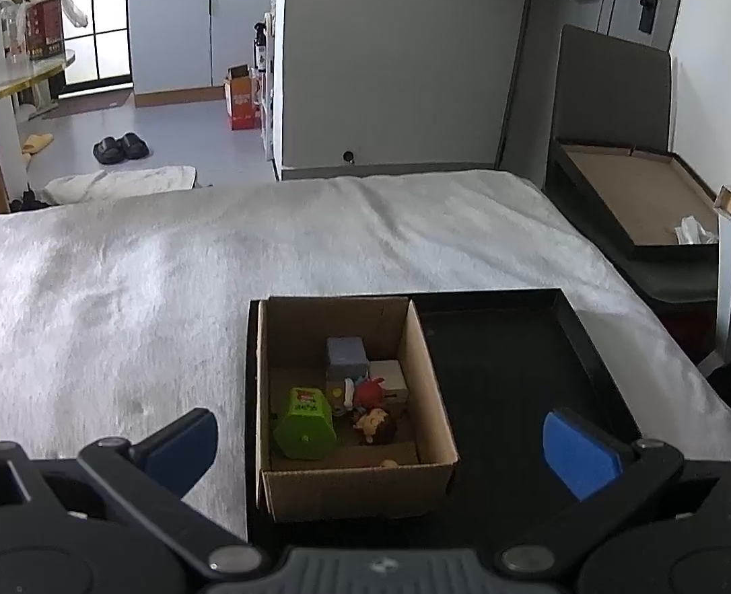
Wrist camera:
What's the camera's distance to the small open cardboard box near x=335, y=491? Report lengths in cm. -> 34.8 cm.
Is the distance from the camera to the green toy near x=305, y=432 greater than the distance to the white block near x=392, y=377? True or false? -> False.
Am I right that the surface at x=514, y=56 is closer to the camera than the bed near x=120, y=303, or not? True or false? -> False.
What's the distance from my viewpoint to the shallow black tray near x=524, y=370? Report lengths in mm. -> 535 mm.
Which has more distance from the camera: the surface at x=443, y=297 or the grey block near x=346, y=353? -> The surface at x=443, y=297.
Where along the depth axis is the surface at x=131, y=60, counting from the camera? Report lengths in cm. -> 227.0 cm.
